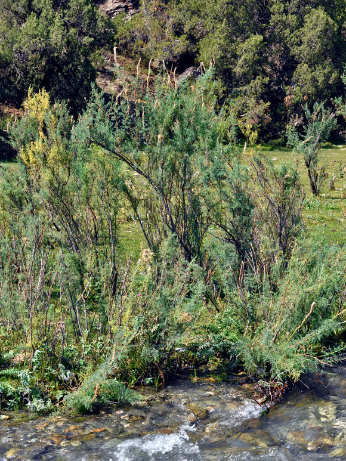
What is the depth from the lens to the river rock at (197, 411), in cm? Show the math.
Opposite edges: (191, 402), (205, 416)
Physical span parallel to the image plane: about 23.9 cm
Span in the image = sqrt((205 - 191)^2 + (416 - 402)^2) = 20 px
Focal length: about 570 px
Depth = focal length * physical span / span in the image = 570 * 23.9 / 20 = 681.1 cm
